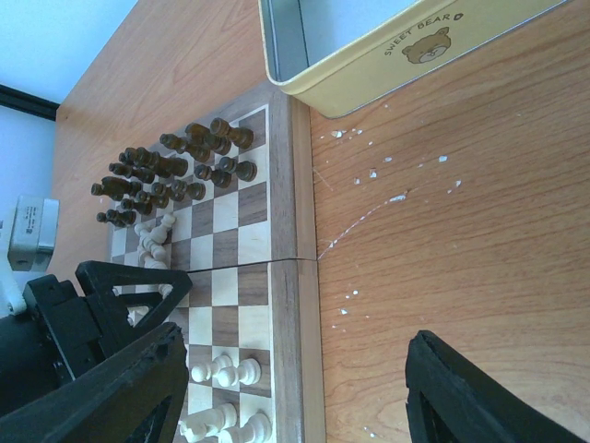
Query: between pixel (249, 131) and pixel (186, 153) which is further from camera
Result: pixel (186, 153)
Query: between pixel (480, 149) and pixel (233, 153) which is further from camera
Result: pixel (233, 153)
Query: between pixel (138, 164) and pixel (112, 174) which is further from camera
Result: pixel (112, 174)
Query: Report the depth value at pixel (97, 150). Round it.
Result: about 56 cm
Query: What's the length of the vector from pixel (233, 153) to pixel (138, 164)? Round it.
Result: about 9 cm
